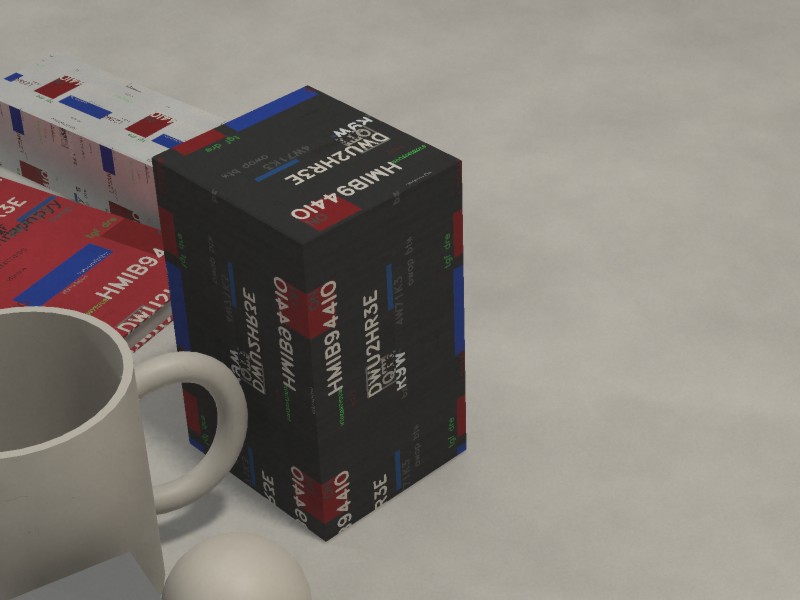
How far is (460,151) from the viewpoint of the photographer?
0.806 m

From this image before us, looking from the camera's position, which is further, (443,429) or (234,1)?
(234,1)

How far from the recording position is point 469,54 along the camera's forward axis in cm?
88.6

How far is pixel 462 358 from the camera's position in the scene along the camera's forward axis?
60.4cm

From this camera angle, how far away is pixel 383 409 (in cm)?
58.4

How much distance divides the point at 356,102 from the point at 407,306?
29.5 cm

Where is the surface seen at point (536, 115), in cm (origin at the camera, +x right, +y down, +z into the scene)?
(6.5, -8.8, 83.1)

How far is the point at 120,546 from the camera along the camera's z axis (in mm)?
539

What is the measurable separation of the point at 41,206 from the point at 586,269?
0.238 m

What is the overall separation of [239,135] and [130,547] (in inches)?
5.48

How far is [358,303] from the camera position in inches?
21.75

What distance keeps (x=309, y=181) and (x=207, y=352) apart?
8.1 centimetres

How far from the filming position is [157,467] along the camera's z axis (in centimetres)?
62.8

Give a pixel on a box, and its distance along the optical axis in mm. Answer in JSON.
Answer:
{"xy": [321, 300], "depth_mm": 539}

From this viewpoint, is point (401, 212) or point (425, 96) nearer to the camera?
point (401, 212)

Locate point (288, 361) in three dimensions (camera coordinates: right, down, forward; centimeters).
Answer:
(-3.6, 2.0, 55.8)

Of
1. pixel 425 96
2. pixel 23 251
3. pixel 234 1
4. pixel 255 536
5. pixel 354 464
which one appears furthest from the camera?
pixel 234 1

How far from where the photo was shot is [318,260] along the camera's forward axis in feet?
1.741
